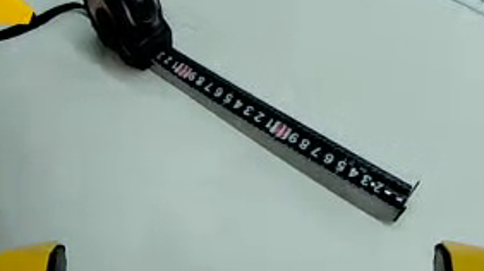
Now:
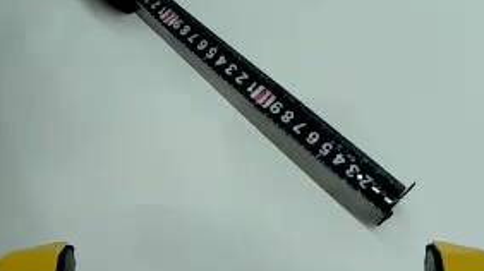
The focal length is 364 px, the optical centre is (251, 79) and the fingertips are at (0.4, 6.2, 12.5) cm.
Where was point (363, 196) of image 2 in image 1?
[378, 199]
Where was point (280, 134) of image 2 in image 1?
[301, 160]
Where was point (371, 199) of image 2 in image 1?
[386, 200]
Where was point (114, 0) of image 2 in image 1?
[130, 60]
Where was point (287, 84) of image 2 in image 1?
[298, 117]
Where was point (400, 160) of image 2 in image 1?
[402, 166]
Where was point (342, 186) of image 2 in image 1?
[359, 193]
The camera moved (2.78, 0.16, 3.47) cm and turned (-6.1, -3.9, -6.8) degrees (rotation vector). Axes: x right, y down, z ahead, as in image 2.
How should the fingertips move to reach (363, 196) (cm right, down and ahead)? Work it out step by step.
In image 1: (378, 199)
Lens distortion: too large to triangulate
Estimated depth: about 18.0 cm
Right of the camera: about 5.9 cm
Down from the camera: about 6.2 cm
From the fingertips = (right, down, depth) - fingertips = (5.9, 6.2, 18.0) - (0.4, 6.2, 12.5) = (5.5, 0.0, 5.5) cm
Would closing now pinch that exact spot? no
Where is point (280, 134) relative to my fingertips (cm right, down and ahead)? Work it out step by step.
In image 1: (301, 160)
Lens distortion: small
Without the rotation = (301, 160) rotated by (6.1, 3.9, 6.8) degrees = (318, 128)
Shift in x = 318 - 280 = 38 px
Pixels from centre = 318 - 251 = 67 px
Depth = (focal length * move right - pixels from centre * move ahead) / shift = (364 * 2.78 - 67 * 3.47) / 38 = (1011.92 - 232.49) / 38 = 779.43 / 38 = 20.5 cm
Right of the camera = (x - centre x) * depth / focal length = (280 - 251) * 20.5 / 364 = 1.6 cm
Down from the camera = (y - centre y) * depth / focal length = (134 - 79) * 20.5 / 364 = 3.1 cm
From the fingertips = (right, down, depth) - fingertips = (1.6, 3.1, 20.5) - (0.4, 6.2, 12.5) = (1.2, -3.1, 8.0) cm
Would closing now pinch that exact spot? no
